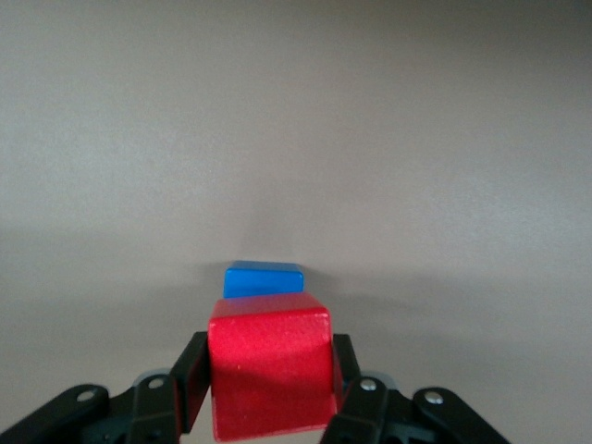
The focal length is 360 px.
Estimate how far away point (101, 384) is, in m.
0.27
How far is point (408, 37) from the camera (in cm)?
27.5
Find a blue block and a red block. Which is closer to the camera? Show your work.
Blue block: pixel (265, 278), depth ≈ 21.6 cm
Red block: pixel (270, 376), depth ≈ 14.3 cm
Depths: 14.3 < 21.6
Closer to the camera: red block
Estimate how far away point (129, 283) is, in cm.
26.6
